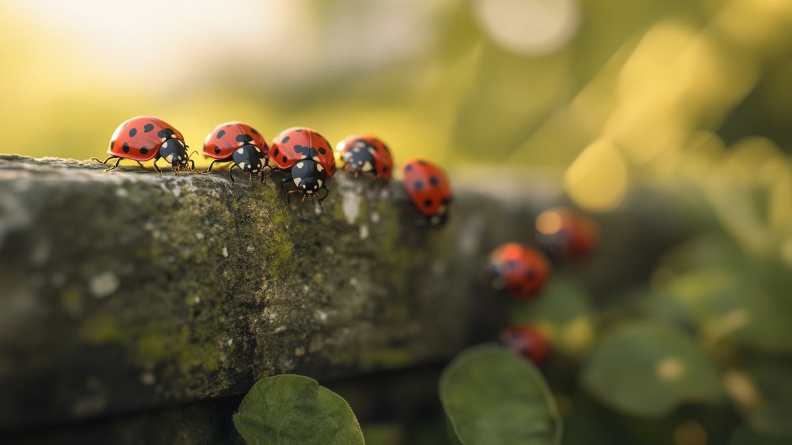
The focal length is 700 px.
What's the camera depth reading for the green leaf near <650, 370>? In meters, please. Approx. 0.074 metres
